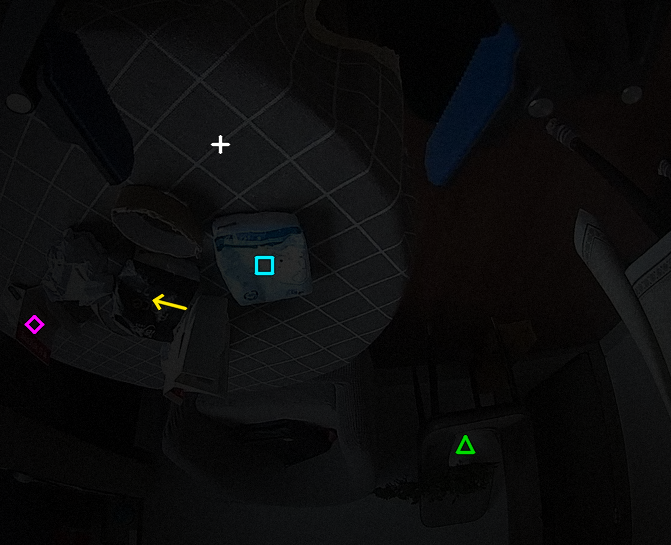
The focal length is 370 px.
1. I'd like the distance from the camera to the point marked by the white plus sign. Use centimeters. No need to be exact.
18cm
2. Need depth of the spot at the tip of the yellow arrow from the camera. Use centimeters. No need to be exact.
24cm
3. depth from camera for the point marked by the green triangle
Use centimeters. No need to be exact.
127cm
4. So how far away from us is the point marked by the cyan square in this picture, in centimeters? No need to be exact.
24cm
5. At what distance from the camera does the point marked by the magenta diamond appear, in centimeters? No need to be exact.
26cm
